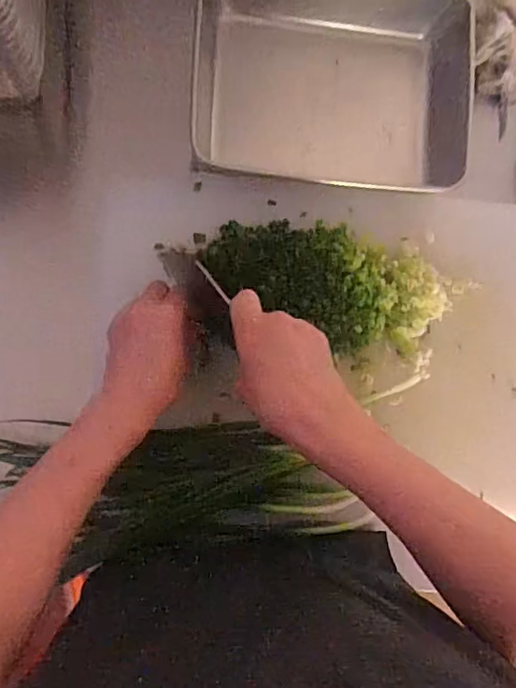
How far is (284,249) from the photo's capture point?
0.495 meters

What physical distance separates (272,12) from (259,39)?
0.093 feet

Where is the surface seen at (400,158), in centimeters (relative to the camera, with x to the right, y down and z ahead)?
(14.3, -18.5, 56.4)

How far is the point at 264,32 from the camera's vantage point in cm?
54.8

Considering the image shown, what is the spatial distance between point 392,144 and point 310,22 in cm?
14.1

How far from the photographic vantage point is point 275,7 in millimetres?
550

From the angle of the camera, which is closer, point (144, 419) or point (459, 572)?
point (459, 572)

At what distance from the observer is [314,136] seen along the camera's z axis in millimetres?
560

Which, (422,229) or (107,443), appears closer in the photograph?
(107,443)

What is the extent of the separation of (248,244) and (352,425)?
0.704ft

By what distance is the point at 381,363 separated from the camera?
1.701 ft

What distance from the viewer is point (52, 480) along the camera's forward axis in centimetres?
35.2

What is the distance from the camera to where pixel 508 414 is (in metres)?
0.534

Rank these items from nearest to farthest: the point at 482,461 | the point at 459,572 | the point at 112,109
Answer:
the point at 459,572, the point at 482,461, the point at 112,109

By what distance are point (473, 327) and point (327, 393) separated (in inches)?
9.13

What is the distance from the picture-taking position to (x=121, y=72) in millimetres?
587

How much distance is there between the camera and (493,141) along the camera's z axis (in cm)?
59.5

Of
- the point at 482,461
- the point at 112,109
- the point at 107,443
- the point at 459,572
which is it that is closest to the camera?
the point at 459,572

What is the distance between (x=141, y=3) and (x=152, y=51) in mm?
42

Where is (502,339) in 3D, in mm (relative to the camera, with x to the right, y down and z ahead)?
(236, -3, 533)

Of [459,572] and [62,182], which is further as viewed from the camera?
[62,182]

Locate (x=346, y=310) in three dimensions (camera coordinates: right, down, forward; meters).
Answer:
(0.081, -0.029, 0.504)

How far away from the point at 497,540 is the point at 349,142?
405 millimetres
